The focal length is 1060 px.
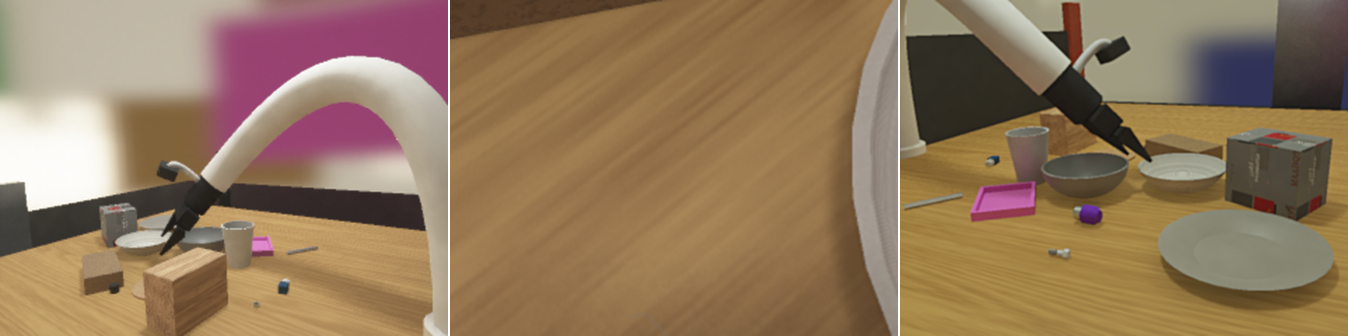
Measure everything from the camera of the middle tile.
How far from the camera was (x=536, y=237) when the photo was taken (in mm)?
197

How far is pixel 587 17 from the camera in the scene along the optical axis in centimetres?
21.4

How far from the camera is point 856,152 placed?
6.63 inches

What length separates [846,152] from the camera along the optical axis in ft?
0.67
